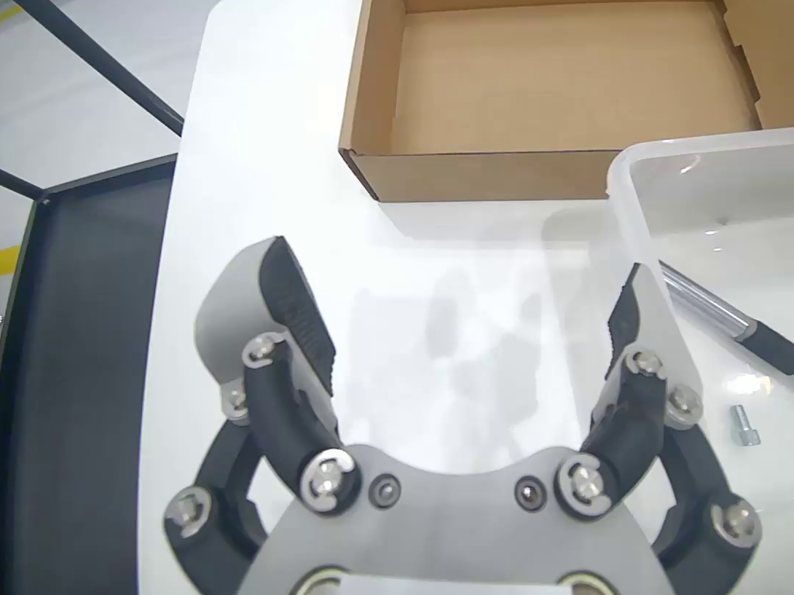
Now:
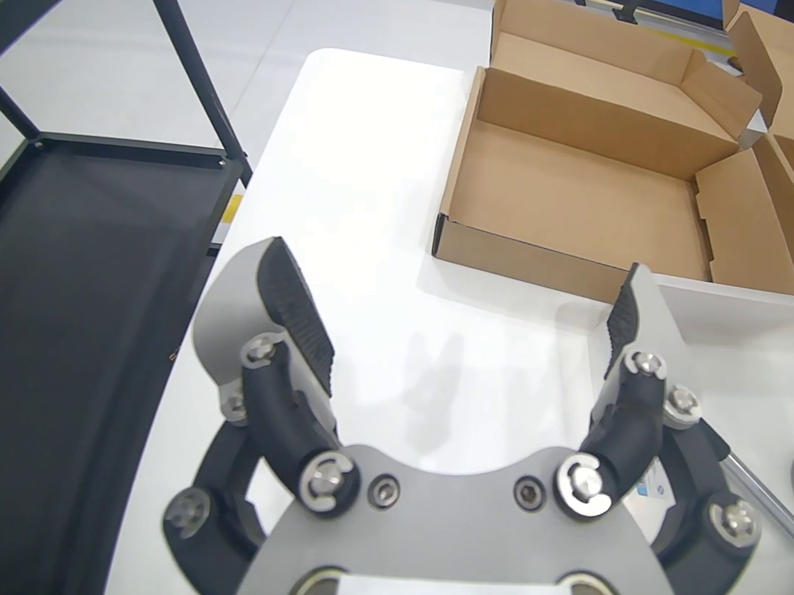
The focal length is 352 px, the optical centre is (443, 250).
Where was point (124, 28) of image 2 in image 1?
hidden
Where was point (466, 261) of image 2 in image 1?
[415, 196]
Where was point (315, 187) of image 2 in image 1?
[241, 162]
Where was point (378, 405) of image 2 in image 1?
[343, 385]
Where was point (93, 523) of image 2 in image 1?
hidden
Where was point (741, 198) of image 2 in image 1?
[783, 0]
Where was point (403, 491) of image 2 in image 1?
on the gripper
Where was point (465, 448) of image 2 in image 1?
[447, 416]
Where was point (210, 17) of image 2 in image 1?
[175, 17]
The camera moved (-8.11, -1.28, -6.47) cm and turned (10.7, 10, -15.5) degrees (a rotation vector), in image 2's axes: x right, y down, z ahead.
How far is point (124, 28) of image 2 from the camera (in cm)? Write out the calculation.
Match in image 1: hidden, so can't triangulate
Estimated depth ≈ 126.5 cm
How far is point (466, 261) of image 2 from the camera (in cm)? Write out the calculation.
Match in image 1: (415, 196)
Lens distortion: small
Without the rotation = (415, 196) rotated by (-10.7, -10, 15.5) degrees = (360, 247)
Parallax in x = 360 - 466 = -106 px
Pixels from centre = 360 - 443 = -83 px
Depth = (focal length · move right - pixels from centre · move ahead) / parallax = (352 · (-8.11) - (-83) · (-6.47)) / (-106) = (-2854.72 - 537.01) / (-106) = -3391.73 / (-106) = 32.0 cm
